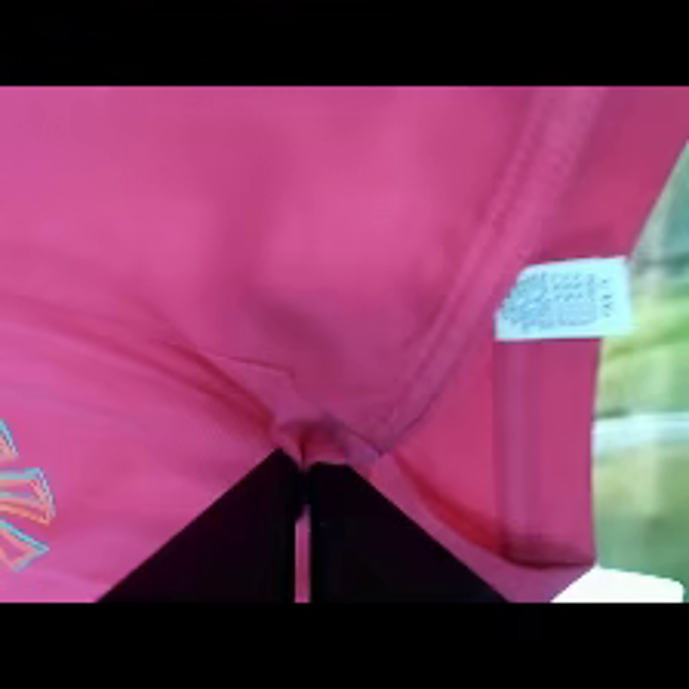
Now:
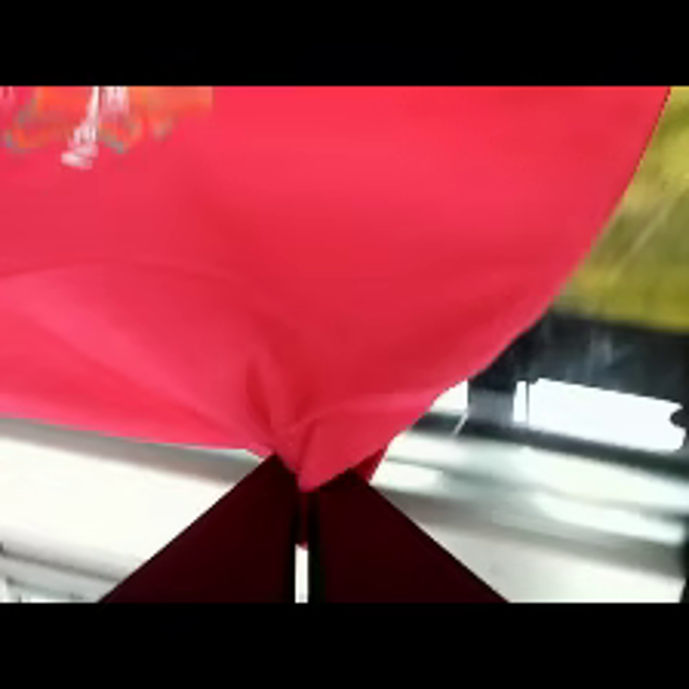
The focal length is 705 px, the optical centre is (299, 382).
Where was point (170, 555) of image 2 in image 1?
on the gripper
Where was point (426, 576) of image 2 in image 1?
on the gripper
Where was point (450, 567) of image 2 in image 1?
on the gripper
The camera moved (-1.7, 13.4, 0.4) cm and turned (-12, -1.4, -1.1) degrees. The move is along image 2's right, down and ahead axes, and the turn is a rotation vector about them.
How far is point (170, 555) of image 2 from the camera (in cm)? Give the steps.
In image 1: it moves with the camera, so can't triangulate
Depth ≈ 15.5 cm
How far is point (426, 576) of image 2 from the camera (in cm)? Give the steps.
In image 1: it moves with the camera, so can't triangulate
Depth ≈ 14.7 cm
